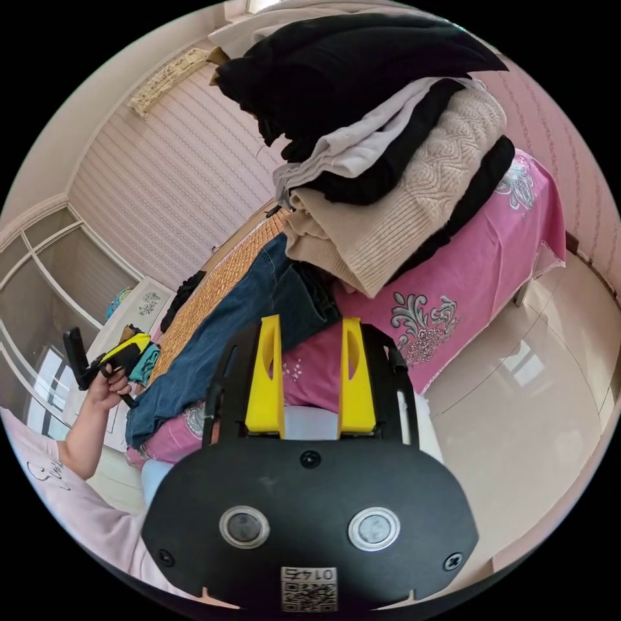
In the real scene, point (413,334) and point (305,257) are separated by 0.16 meters, point to point.
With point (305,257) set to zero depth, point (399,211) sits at -0.09 meters.
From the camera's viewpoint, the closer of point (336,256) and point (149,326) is point (336,256).
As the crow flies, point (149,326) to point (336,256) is 2.18 meters.
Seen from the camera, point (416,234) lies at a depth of 0.12 meters.
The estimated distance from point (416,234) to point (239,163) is 2.20 meters.
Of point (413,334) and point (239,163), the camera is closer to point (413,334).
